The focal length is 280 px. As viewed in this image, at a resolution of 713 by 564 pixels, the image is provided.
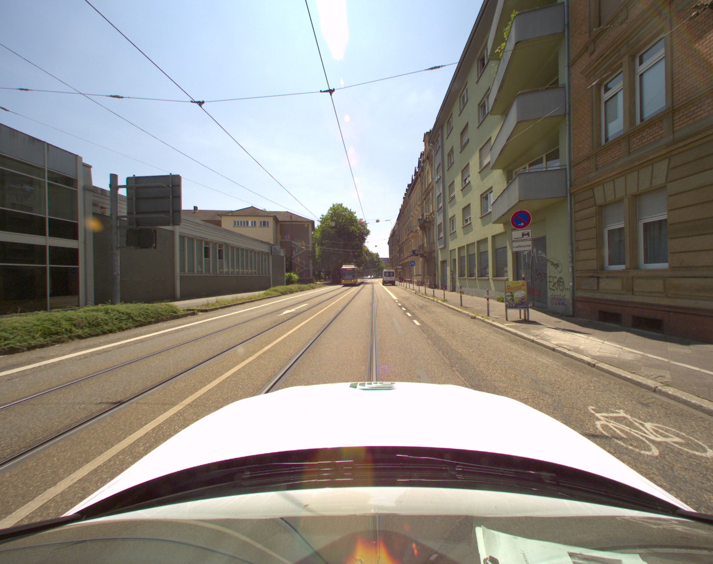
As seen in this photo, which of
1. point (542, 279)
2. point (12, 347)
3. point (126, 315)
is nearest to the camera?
point (12, 347)

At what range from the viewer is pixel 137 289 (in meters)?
16.6

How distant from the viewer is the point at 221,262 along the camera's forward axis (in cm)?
2561

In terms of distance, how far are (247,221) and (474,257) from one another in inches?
1960

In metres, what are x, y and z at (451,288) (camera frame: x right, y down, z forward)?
(8.16, 0.50, 23.69)

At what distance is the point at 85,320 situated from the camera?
850 centimetres

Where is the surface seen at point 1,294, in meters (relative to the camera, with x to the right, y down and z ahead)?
(-14.04, 0.46, 11.79)

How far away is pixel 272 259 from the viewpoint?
38250 millimetres

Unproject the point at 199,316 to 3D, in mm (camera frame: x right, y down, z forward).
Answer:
(-6740, 1469, 12490)

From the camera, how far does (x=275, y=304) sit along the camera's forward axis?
16.7 m

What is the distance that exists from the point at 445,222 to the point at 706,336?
20698mm

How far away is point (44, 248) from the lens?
528 inches

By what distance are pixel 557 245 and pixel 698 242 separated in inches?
173

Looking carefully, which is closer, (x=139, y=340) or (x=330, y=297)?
(x=139, y=340)

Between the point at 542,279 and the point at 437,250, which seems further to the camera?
the point at 437,250

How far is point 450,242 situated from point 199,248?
20.2m

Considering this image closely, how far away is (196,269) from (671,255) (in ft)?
81.9

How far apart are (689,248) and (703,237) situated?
1.03 ft

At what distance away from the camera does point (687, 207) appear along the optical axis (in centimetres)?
558

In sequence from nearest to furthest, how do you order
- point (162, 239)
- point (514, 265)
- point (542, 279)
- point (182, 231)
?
point (542, 279) → point (514, 265) → point (162, 239) → point (182, 231)

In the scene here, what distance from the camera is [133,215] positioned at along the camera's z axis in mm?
15120

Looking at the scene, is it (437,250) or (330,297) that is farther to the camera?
(437,250)

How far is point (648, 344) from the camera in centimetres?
548
